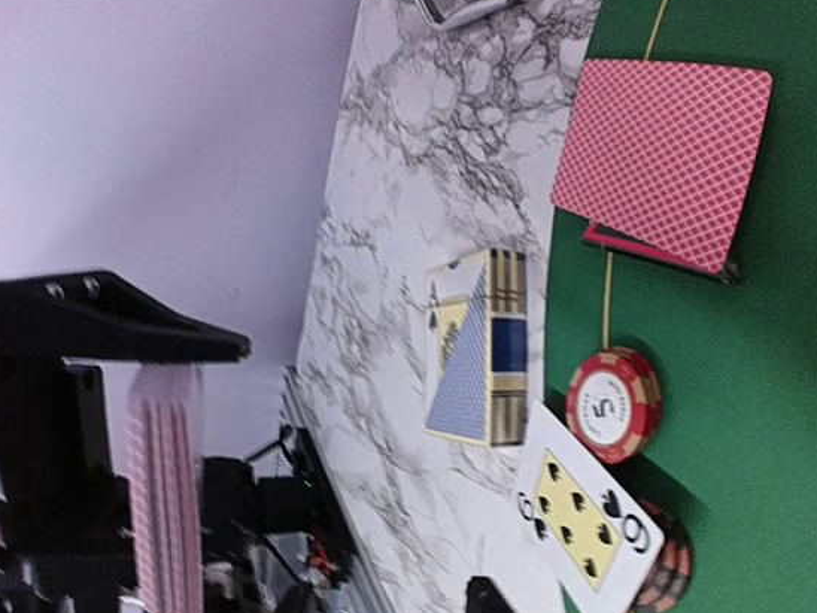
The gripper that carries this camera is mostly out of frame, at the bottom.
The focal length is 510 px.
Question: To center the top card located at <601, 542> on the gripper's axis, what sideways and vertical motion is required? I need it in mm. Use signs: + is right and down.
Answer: (+78, +51)

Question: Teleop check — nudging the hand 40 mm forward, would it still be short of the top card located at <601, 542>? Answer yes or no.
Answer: yes

